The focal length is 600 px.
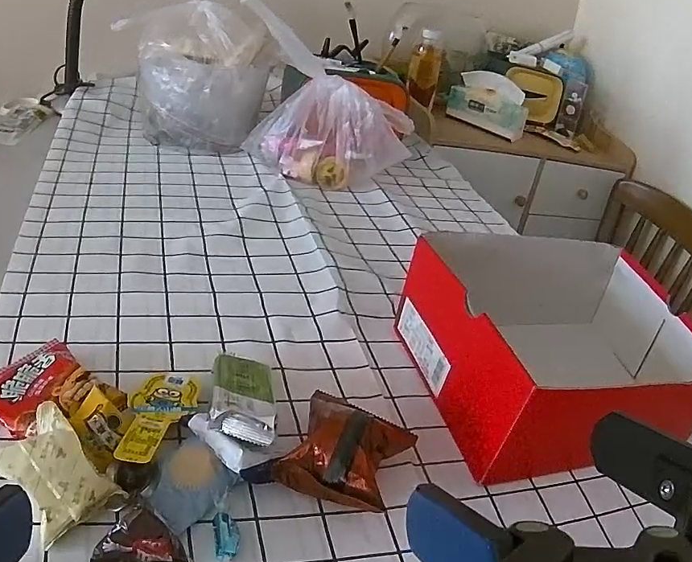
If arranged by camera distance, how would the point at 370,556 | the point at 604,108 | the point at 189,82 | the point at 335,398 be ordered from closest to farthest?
1. the point at 370,556
2. the point at 335,398
3. the point at 189,82
4. the point at 604,108

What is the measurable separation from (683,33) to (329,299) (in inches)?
44.84

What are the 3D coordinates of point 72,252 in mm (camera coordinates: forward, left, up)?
(602, 293, 35)

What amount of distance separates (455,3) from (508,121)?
35.3cm

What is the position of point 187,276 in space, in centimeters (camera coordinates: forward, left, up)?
(60.9, 16.3, 0.6)

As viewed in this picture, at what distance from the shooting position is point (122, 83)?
1056 millimetres

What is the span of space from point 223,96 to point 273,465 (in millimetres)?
634

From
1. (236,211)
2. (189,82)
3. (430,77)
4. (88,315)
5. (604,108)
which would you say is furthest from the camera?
(604,108)

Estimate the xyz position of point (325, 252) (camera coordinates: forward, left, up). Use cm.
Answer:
(68.5, 2.3, 3.3)

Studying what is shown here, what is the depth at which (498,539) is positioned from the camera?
0.327ft

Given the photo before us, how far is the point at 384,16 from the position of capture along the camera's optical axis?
1.284 metres

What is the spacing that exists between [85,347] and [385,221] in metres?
0.451

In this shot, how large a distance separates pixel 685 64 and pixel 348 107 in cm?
89.1

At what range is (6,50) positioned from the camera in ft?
3.322

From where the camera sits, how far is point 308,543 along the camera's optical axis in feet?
1.230

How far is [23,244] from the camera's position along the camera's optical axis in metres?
0.597

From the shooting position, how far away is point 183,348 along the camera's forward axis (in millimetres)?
514

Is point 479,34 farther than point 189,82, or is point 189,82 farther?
point 479,34

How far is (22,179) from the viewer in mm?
732

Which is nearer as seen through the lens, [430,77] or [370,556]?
[370,556]

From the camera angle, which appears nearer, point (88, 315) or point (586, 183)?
point (88, 315)

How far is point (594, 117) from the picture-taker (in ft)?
4.745

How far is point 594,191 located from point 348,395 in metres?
1.055
